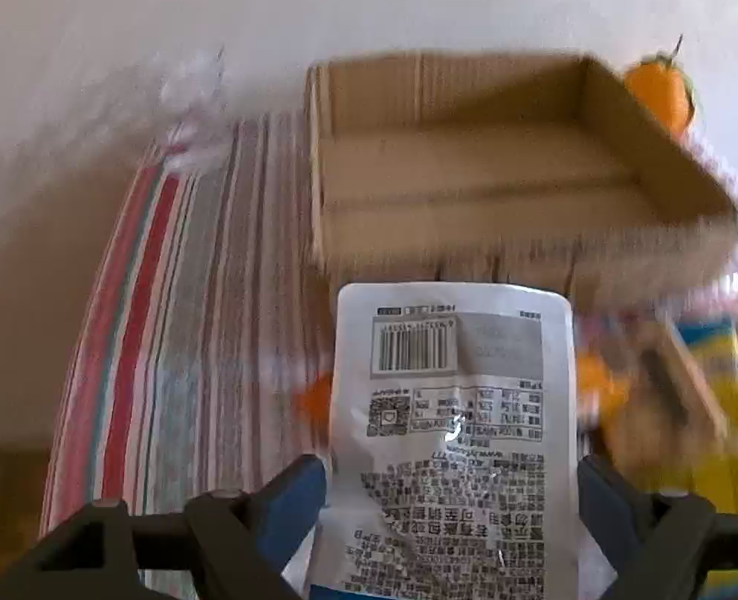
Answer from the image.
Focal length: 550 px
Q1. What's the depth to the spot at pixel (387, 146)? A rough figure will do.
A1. It's about 449 millimeters away.

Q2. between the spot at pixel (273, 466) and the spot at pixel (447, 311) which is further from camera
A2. My answer is the spot at pixel (273, 466).

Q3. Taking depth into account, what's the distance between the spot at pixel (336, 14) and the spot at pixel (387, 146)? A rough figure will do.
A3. Somewhere around 137 millimeters.

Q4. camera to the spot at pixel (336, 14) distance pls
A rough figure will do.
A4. I'd say 451 millimeters.

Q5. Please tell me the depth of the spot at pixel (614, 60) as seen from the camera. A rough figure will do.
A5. I'd estimate 503 millimeters.

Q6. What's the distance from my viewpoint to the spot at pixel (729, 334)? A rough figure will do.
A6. Close to 261 millimeters.

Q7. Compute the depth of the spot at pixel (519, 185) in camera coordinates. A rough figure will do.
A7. Looks like 391 millimeters.

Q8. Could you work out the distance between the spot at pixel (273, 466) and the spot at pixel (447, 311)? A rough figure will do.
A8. ~145 millimeters

